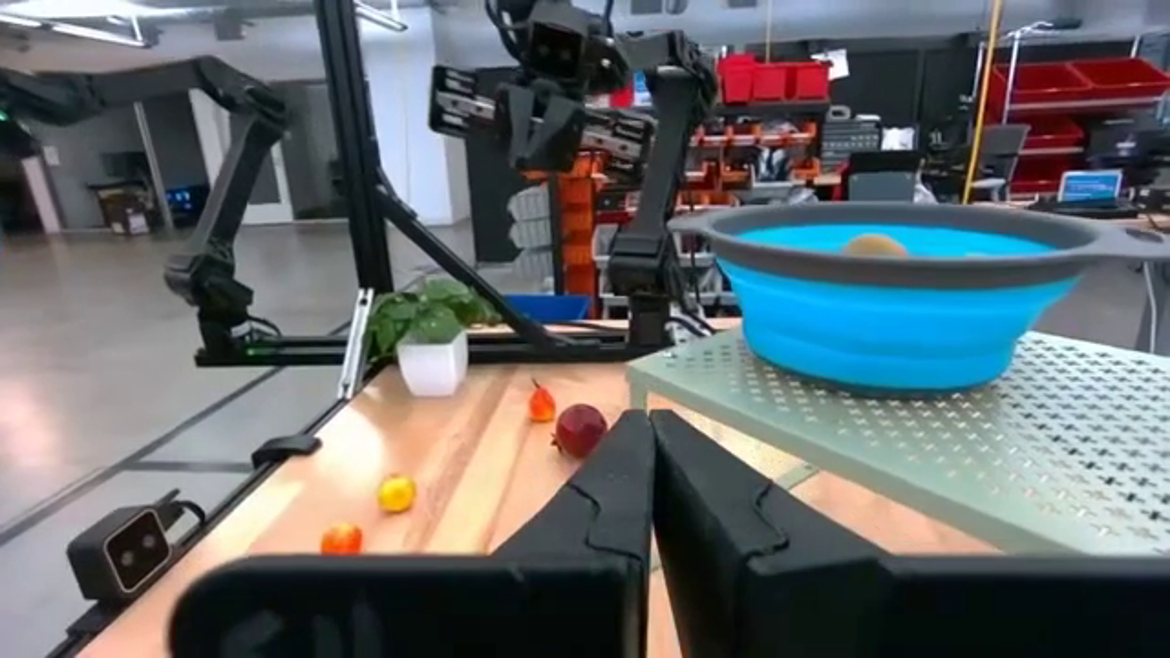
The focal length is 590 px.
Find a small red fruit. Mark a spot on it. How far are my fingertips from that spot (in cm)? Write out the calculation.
Where the fingertips would meet: pixel (645, 433), depth ≈ 10.9 cm
Small red fruit: pixel (582, 426), depth ≈ 54.1 cm
Ahead = object depth − fingertip depth = 54.1 − 10.9 = 43.2 cm
Right of the fingertips ≈ -1.6 cm
Down from the fingertips ≈ 6.8 cm
Straight-line distance = √(ahead² + right² + down²) = √(43.2² + (-1.6)² + 6.8²) = 43.8 cm
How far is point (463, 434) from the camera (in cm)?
61.0
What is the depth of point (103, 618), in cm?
38.4
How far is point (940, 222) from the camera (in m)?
0.388
